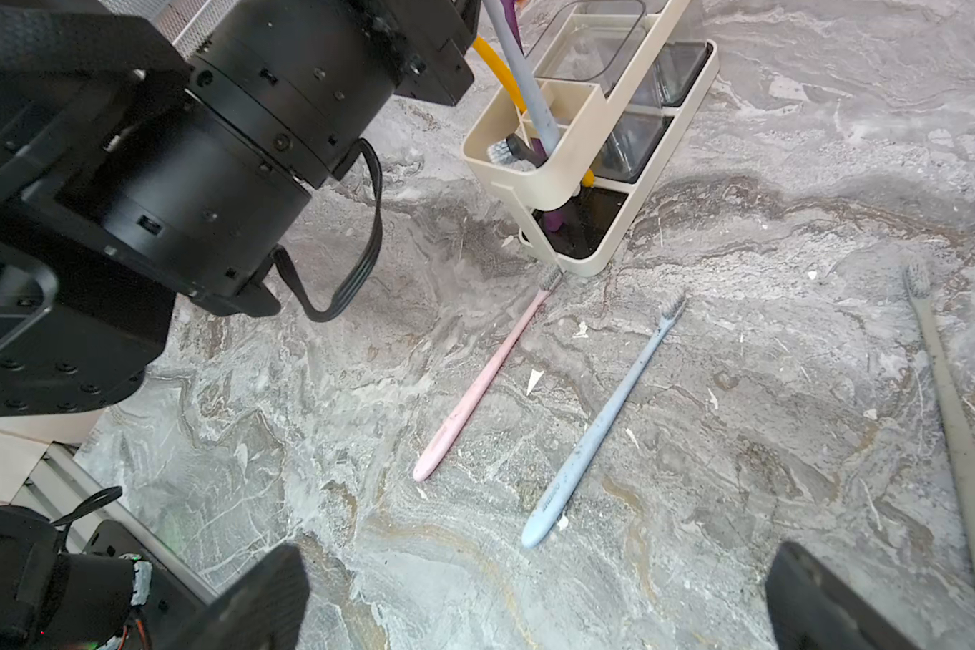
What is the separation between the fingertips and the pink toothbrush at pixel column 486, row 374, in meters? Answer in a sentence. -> The distance separating the pink toothbrush at pixel column 486, row 374 from the fingertips is 0.285 m.
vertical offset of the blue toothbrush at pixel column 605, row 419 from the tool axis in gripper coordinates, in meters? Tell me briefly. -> Move 0.120 m down.
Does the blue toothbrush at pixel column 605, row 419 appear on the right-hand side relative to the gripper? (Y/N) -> Y
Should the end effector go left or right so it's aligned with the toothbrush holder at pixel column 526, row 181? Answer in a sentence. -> From the hand's current position, the toothbrush holder at pixel column 526, row 181 is to the left.
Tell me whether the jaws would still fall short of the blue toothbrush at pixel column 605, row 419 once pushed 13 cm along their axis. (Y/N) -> Y
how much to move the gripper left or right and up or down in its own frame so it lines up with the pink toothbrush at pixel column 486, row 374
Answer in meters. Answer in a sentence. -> It's 0.045 m left and 0.129 m down in the gripper's frame.
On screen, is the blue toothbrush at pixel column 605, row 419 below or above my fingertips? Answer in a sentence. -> In the picture, the blue toothbrush at pixel column 605, row 419 is above the fingertips.
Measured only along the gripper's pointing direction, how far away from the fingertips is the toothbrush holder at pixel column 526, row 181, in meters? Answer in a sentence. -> The forward offset of the toothbrush holder at pixel column 526, row 181 from the gripper's fingertips along the gripper's pointing direction is 0.241 m.
